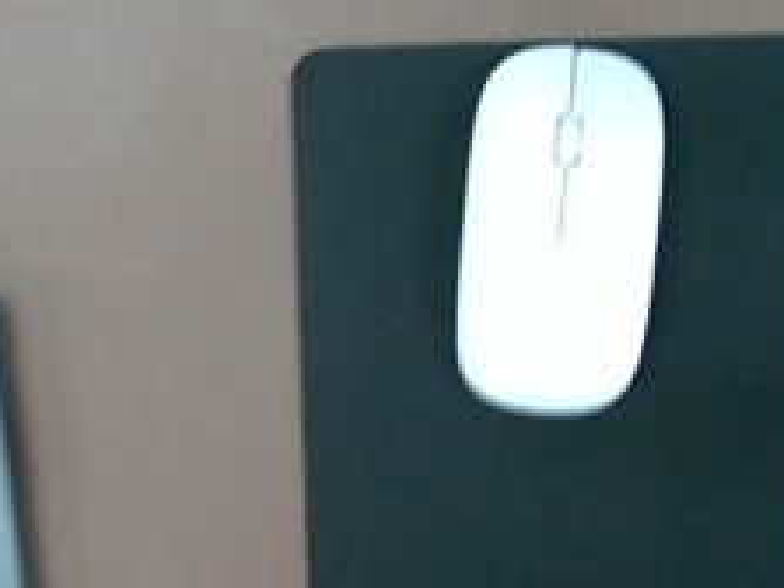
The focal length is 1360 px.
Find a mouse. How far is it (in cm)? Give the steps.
Position in the image: (572, 134)
Edge pixels: (545, 413), (575, 46)
Size in the image = √((575 − 545)² + (413 − 46)²) = 368 px
Real size ≈ 11.3 cm
Distance = focal length × real size ÷ size in the image = 1360 × 11.3 ÷ 368 = 41.8 cm
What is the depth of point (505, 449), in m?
0.45
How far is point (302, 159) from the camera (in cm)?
43.9
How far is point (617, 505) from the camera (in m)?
0.45
